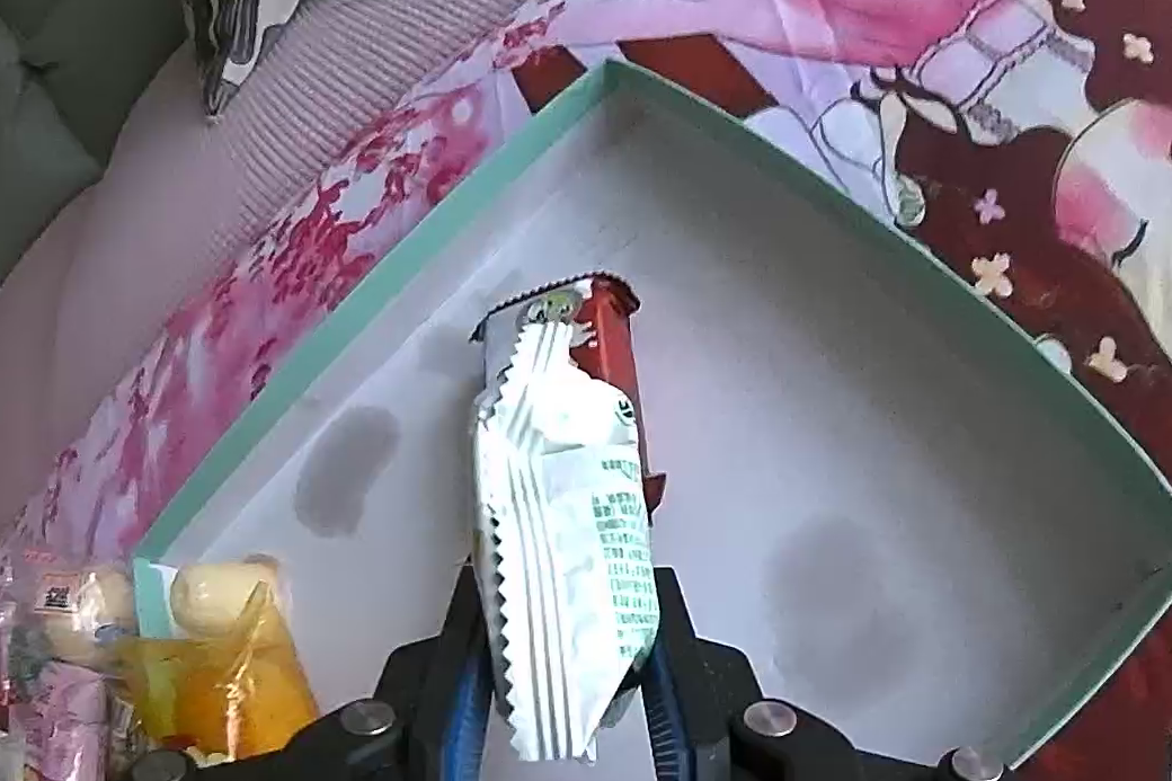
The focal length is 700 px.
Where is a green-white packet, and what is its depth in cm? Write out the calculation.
Position in the image: (560, 507)
Endpoints: (478, 549), (647, 529)
Size in the image = √((647 - 478)² + (549 - 529)²) = 170 px
True size ≈ 2.6 cm
Depth = focal length · true size / size in the image = 700 · 2.6 / 170 = 10.7 cm
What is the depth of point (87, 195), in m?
0.81
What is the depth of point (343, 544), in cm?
24.2
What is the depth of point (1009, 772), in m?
0.06
